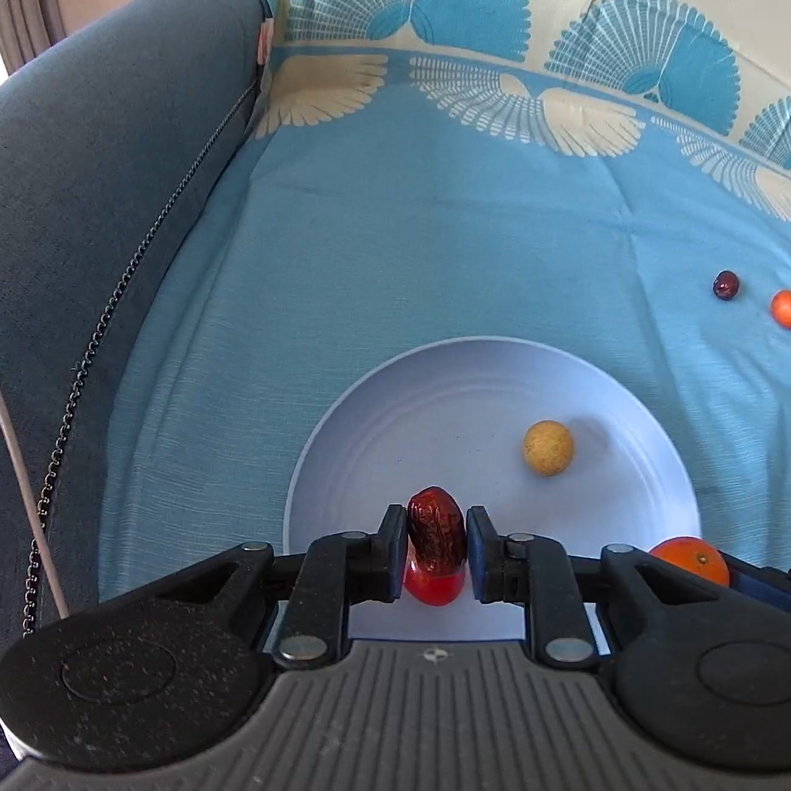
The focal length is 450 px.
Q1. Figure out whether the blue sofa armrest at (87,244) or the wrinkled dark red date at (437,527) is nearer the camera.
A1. The wrinkled dark red date is closer.

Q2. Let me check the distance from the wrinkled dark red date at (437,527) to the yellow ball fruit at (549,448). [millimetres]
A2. Roughly 92 mm in a straight line.

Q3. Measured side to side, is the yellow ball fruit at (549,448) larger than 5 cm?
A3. no

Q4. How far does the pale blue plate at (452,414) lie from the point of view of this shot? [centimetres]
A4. It's 22.7 cm away.

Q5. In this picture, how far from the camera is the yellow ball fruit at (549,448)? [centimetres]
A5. 21.1 cm.

